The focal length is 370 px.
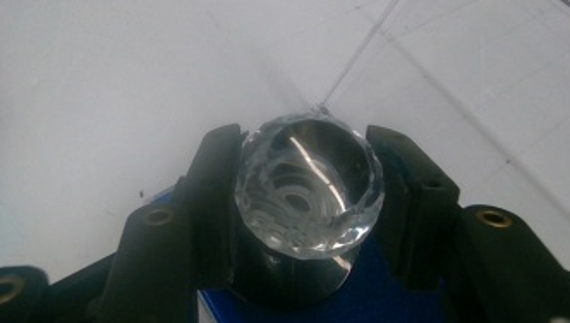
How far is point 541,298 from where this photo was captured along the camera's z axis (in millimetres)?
55

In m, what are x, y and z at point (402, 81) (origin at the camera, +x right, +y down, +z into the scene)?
(0.063, -0.043, 0.202)

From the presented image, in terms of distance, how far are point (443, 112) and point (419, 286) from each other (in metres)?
0.13

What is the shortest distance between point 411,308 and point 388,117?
0.303 ft

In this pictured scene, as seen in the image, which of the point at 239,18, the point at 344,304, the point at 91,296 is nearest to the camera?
the point at 91,296

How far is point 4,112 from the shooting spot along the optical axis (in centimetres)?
16.3

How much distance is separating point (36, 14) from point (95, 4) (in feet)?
0.10

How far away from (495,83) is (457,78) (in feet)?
0.07

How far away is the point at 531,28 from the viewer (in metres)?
0.24

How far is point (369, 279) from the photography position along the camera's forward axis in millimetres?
138

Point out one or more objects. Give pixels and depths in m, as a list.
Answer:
- stamp [308, 191]: 0.089 m

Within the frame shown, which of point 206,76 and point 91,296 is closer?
point 91,296

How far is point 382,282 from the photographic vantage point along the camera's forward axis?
0.454ft

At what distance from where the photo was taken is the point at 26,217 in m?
0.14

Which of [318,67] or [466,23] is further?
[466,23]

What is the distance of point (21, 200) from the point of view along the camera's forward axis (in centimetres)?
14.7

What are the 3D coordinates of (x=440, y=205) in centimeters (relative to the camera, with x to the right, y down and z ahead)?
(3.2, 0.9, 7.8)

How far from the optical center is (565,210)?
17.9 centimetres
